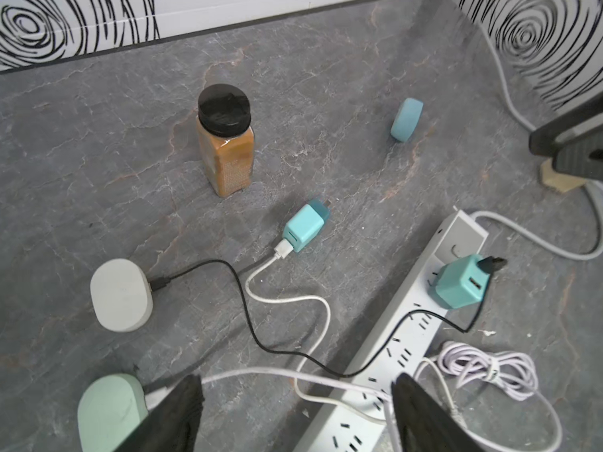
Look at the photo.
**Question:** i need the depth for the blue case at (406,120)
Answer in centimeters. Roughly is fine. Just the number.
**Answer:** 37

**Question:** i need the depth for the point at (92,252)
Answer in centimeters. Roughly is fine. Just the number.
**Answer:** 25

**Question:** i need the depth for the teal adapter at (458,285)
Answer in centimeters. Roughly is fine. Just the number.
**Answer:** 24

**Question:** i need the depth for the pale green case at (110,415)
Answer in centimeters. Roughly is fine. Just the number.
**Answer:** 19

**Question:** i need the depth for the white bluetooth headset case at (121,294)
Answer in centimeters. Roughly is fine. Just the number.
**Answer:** 22

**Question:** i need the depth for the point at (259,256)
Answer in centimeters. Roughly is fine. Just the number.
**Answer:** 29

